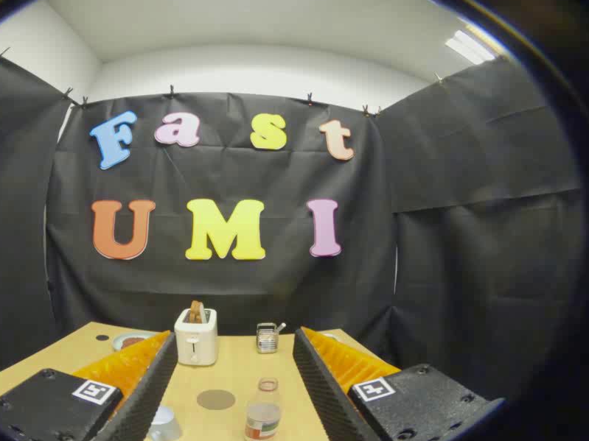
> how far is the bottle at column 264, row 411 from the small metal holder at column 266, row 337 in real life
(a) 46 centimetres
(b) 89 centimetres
(a) 46 centimetres
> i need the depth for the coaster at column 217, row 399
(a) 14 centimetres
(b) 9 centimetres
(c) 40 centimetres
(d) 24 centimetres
(c) 40 centimetres
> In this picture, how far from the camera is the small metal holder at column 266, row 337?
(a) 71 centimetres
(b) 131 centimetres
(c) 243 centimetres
(a) 71 centimetres
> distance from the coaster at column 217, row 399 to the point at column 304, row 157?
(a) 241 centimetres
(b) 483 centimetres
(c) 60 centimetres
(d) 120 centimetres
(d) 120 centimetres
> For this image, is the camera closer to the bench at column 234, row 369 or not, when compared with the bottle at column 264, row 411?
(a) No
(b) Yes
(a) No
